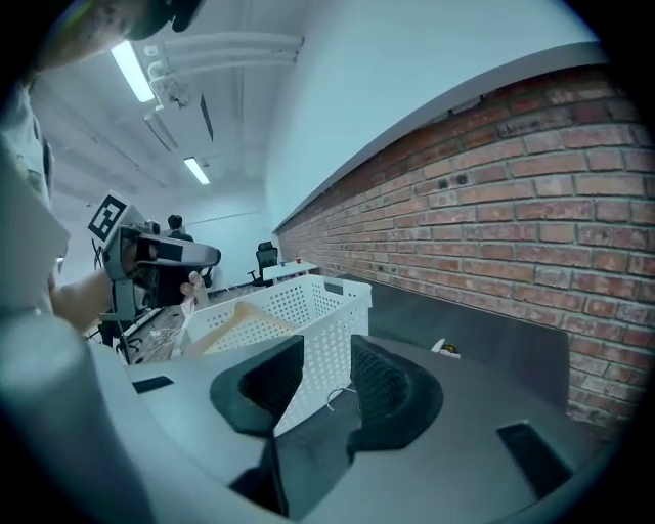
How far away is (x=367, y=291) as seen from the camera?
28.5 cm

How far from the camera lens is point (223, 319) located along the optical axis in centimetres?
33.5

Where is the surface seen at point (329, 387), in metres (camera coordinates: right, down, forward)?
(0.007, 0.247, 0.249)

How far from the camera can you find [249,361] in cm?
6.3

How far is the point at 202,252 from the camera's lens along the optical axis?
163mm

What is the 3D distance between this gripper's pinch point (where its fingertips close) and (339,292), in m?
0.297

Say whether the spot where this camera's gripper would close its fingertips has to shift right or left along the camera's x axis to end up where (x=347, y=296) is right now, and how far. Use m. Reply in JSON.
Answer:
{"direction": "right", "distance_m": 0.059}

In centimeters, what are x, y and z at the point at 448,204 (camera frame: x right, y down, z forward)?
(43.4, -19.5, 44.3)

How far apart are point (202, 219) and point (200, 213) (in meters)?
0.182

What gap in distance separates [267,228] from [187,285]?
4461 mm

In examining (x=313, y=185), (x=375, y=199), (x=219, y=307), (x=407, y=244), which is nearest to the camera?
(x=219, y=307)

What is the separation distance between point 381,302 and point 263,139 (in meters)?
3.319

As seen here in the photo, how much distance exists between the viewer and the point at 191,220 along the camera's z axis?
3373mm

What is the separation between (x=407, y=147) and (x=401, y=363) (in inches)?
29.35

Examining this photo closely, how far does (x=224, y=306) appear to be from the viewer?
0.341 meters

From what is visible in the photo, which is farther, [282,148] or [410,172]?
[282,148]

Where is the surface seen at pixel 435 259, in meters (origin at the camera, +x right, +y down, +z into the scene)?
(0.438, 0.000, 0.541)

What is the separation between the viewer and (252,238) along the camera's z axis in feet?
13.556

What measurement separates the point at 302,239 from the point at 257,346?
2113 mm

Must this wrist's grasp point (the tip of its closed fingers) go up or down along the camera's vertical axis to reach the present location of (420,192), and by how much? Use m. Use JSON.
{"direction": "up", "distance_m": 0.319}

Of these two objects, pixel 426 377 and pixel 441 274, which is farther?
pixel 441 274

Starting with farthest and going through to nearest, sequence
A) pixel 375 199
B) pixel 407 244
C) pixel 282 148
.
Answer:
pixel 282 148
pixel 375 199
pixel 407 244

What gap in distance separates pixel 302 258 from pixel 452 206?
210.4 cm

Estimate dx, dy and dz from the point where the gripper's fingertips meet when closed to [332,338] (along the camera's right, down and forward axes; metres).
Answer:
(0.018, 0.078, 0.134)

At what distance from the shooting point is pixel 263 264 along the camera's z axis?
10.188 ft

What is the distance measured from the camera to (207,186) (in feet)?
11.192

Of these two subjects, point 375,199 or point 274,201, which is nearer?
point 375,199
